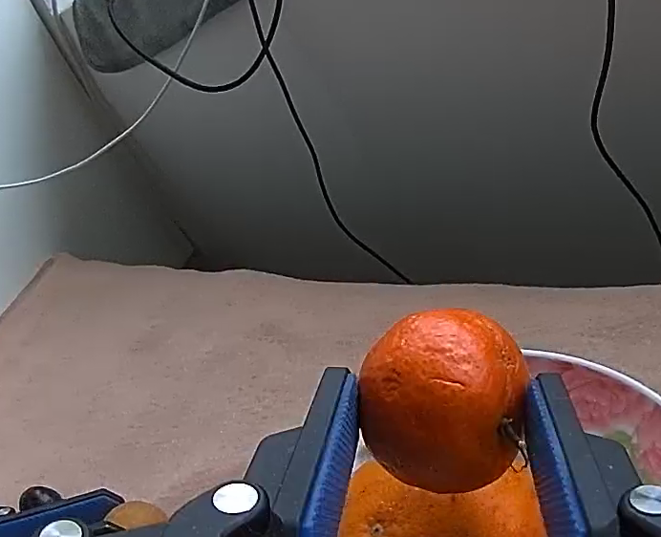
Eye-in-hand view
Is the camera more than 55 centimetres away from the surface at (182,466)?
No.
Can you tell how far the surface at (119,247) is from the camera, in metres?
0.614
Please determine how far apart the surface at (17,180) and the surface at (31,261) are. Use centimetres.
7.9
